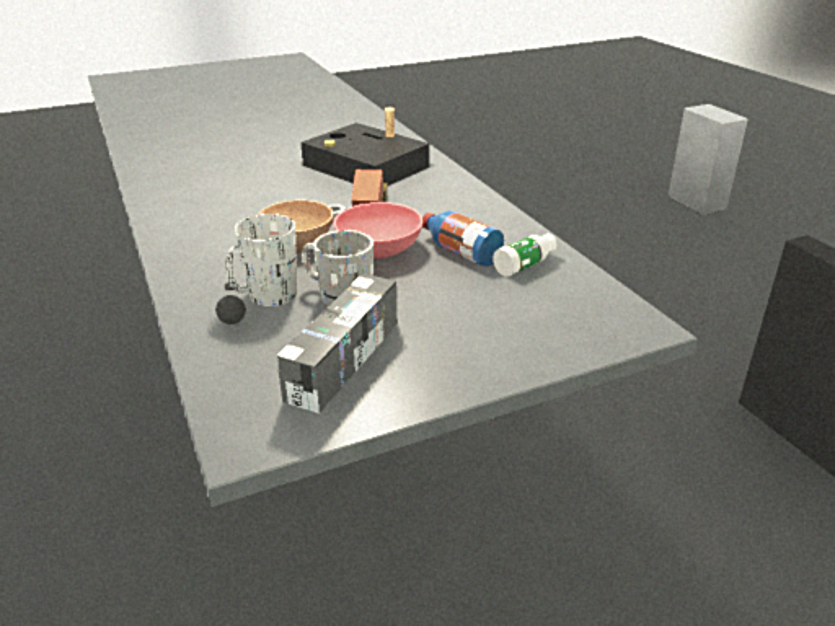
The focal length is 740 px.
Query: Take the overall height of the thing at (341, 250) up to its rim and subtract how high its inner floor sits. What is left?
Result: 8.7 centimetres.
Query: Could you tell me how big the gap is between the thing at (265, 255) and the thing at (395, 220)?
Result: 10.1 centimetres.
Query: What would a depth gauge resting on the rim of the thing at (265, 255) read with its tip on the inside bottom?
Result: 11.2 centimetres.
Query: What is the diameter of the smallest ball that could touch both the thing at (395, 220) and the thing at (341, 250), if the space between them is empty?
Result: 4.1 centimetres.
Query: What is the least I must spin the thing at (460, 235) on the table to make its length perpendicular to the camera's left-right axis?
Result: 44 degrees.
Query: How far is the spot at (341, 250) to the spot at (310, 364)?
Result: 31.5 centimetres.
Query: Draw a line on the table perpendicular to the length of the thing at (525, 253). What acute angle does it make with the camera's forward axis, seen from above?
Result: 39 degrees.
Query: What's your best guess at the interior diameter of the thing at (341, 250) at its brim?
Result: 8.1 centimetres.
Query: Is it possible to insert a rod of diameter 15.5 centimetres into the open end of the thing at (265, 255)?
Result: No.
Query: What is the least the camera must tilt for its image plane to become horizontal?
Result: 57 degrees.
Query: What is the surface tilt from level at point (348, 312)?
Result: 0 degrees.
